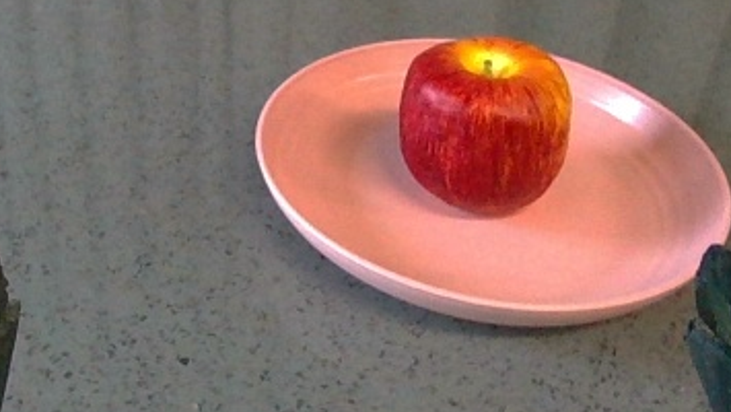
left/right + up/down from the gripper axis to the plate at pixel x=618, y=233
0.137 m to the right and 0.151 m down

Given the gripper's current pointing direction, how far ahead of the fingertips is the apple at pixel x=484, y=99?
0.189 m

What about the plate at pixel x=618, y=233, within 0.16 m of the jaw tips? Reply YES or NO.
NO

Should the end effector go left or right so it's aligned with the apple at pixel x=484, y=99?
right

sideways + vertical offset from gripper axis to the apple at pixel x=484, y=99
0.075 m to the right and 0.091 m down

